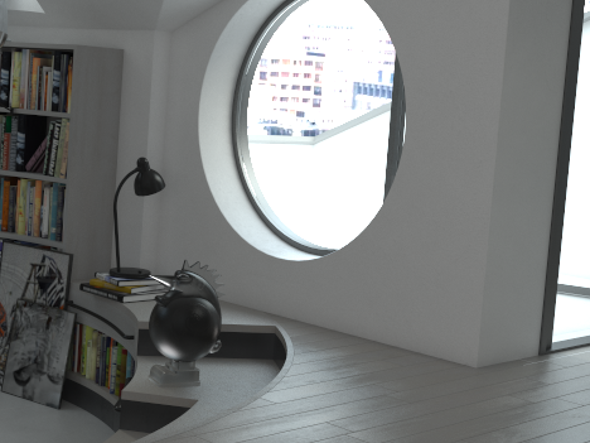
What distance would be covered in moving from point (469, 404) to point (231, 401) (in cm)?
103

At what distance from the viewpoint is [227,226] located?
6165 mm

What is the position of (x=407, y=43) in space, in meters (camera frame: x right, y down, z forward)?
(0.53, -0.84, 5.29)

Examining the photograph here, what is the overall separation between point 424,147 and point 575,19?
0.93 m

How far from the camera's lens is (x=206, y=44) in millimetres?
6242

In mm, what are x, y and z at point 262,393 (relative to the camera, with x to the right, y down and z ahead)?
(-126, 664, 4346)

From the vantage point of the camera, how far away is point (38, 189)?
21.7ft

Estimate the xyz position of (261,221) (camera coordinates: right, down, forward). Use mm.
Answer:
(-191, 0, 6329)

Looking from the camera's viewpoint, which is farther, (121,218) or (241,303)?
(121,218)

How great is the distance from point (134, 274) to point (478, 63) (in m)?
2.21

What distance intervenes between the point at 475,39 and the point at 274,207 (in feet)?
67.6

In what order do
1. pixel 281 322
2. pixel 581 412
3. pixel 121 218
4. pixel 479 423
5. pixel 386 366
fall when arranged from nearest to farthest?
pixel 479 423 < pixel 581 412 < pixel 386 366 < pixel 281 322 < pixel 121 218

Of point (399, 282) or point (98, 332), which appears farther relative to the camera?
point (98, 332)

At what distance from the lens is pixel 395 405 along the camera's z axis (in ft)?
14.2

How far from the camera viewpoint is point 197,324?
4.92 m

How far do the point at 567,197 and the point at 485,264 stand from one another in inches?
948

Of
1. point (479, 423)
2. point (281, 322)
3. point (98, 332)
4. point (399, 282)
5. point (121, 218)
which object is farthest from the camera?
point (121, 218)

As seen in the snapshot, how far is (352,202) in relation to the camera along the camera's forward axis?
2554 centimetres

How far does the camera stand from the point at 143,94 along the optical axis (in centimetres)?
643

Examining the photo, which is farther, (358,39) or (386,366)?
(358,39)

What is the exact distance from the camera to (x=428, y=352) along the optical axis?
207 inches

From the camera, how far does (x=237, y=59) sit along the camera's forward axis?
6.38 metres

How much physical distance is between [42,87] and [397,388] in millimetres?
3077
